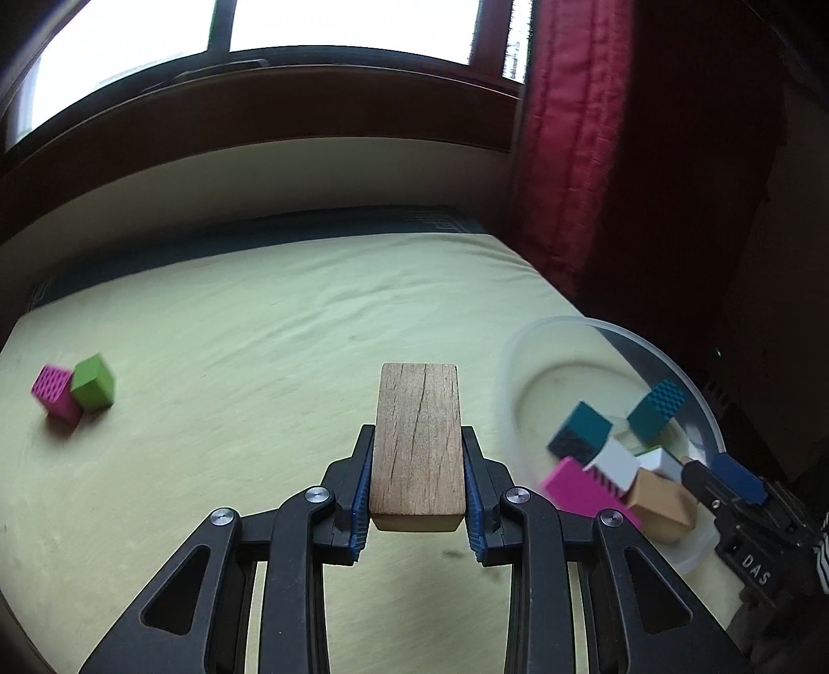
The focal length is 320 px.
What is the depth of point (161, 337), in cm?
21.1
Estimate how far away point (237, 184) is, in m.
0.34
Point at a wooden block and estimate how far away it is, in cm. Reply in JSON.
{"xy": [418, 492], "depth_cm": 8.7}
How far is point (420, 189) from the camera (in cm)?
47.5
